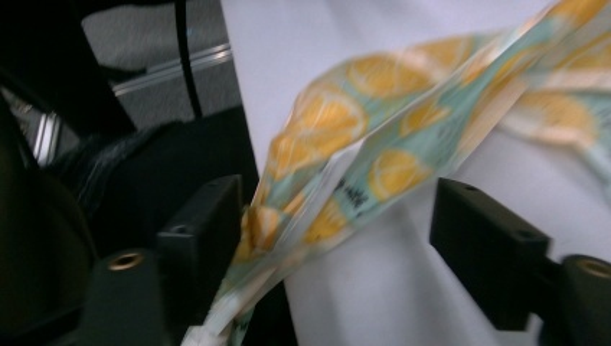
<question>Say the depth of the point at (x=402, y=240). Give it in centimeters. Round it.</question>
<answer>11</answer>
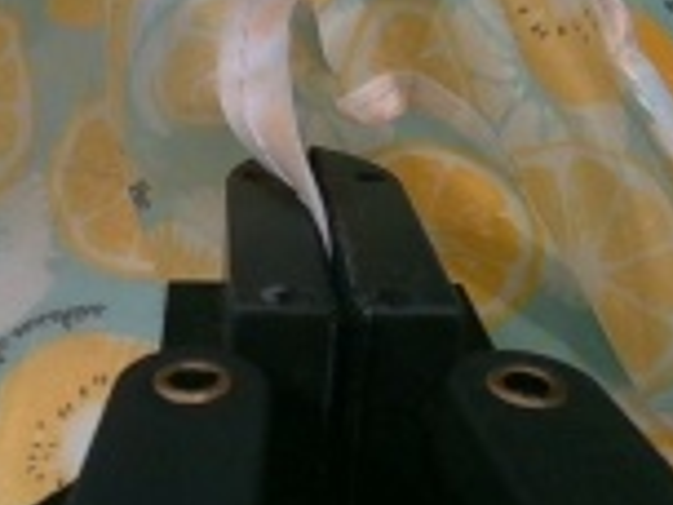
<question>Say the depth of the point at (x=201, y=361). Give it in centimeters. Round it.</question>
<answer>8</answer>
